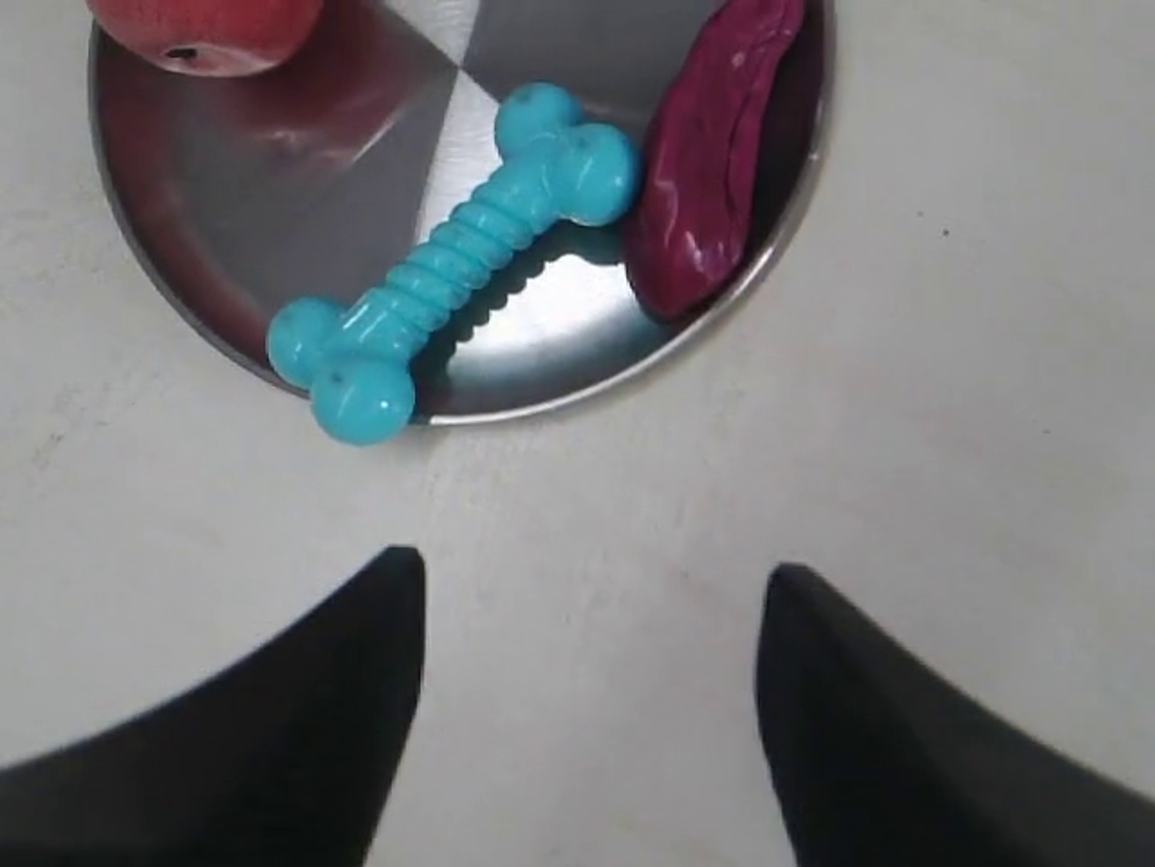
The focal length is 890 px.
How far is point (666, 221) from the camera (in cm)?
28.0
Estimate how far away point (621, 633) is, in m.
0.299
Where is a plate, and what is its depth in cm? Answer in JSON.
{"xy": [201, 237], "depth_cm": 31.8}
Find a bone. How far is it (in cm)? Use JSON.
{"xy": [453, 262], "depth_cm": 28.3}
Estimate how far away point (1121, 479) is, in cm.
29.3
